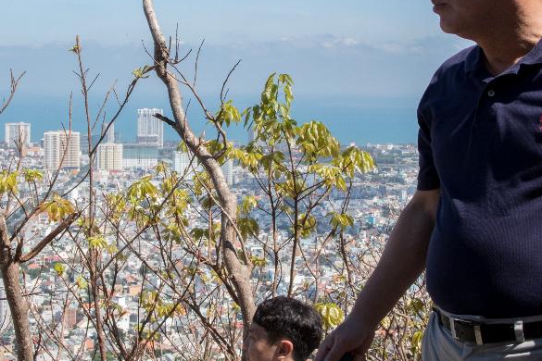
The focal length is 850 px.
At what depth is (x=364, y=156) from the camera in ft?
12.8

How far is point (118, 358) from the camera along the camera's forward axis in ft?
13.6

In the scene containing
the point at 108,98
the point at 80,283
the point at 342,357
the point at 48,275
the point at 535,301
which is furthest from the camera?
the point at 48,275

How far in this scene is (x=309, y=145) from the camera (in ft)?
11.9

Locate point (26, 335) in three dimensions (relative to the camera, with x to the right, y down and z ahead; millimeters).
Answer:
(-781, 498, 2703)

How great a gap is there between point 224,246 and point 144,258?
2.80ft

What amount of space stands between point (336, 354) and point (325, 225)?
2.50 metres

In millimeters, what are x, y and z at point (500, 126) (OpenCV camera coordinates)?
(394, -96, 1540)

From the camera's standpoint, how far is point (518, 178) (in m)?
1.53

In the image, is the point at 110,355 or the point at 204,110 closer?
the point at 204,110

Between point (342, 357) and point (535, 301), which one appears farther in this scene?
point (342, 357)

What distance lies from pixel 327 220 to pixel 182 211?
70cm

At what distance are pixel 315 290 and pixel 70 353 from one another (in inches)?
53.3

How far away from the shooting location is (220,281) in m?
4.17

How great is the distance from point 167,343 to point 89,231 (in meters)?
1.50

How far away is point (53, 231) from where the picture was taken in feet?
8.62

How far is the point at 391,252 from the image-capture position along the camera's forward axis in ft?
6.16

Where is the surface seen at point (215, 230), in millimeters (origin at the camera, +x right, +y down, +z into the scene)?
(-270, 242, 4142)

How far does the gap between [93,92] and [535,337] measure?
7.56 feet

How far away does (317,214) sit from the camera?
4.21 meters

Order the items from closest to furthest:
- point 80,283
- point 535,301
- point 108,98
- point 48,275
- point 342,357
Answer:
1. point 535,301
2. point 342,357
3. point 108,98
4. point 80,283
5. point 48,275

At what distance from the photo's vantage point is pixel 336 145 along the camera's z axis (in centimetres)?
372

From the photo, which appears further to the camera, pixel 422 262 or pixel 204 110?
pixel 204 110
